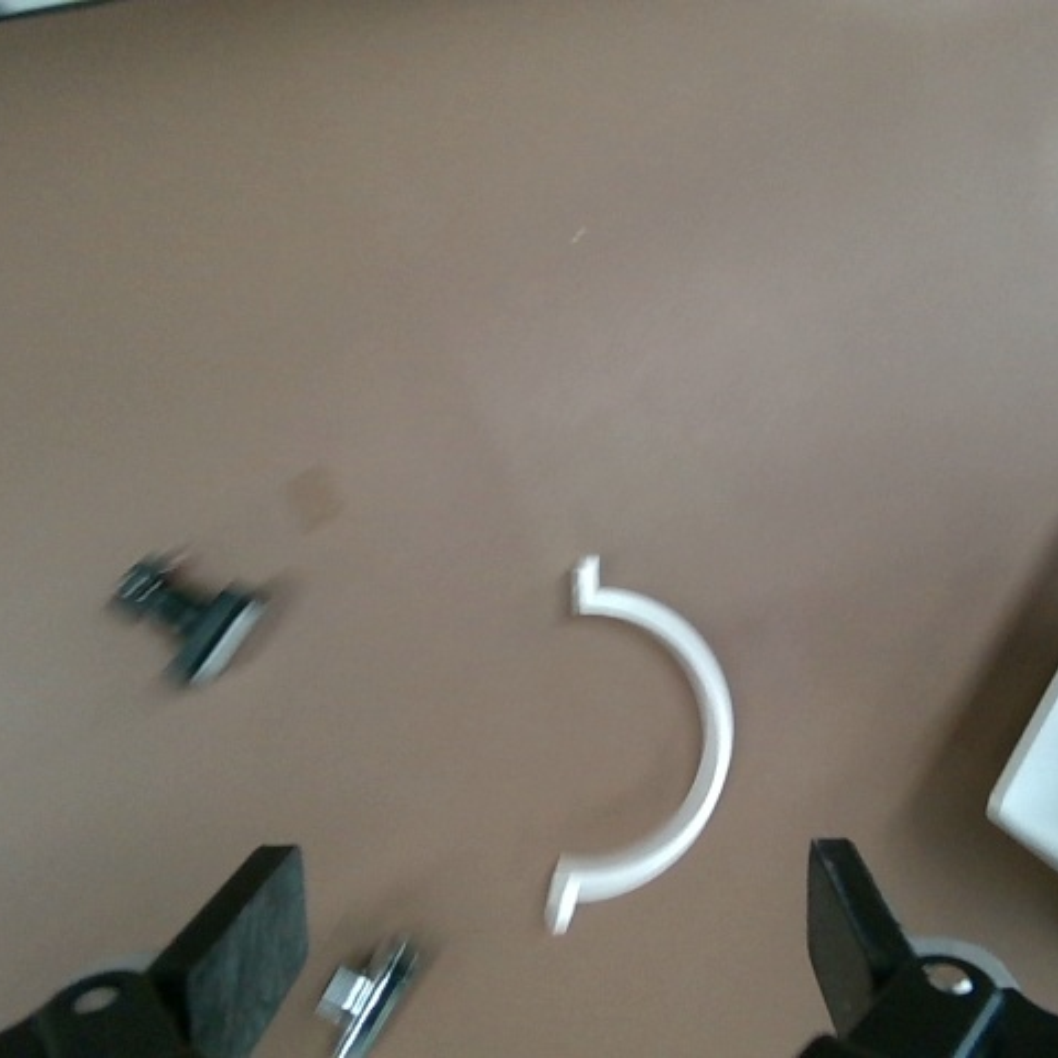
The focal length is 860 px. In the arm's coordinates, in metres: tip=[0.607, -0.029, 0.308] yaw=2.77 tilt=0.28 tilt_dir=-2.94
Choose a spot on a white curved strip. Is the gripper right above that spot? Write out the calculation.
White curved strip: at (587, 880)
Spot straight below the gripper: (466, 688)
Gap right in the image: about 0.063 m
Gap up in the image: about -0.106 m
Image right, in the arm's axes = (cos(yaw), sin(yaw)) = (cos(2.77), sin(2.77)) = (-0.932, 0.363)
Image up, in the arm's axes = (-sin(yaw), cos(yaw)) = (-0.363, -0.932)
Move = gap right * image right + gap up * image up = 0.063 * (-0.932, 0.363) + (-0.106) * (-0.363, -0.932) = (-0.020, 0.122) m
Goal = tip + move = (0.607, -0.029) + (-0.020, 0.122) = (0.587, 0.093) m
Distance to move = sqrt((-0.020)^2 + 0.122^2) = 0.124 m
Lined up (within 0.02 m)? 0.124 >= 0.02, so no
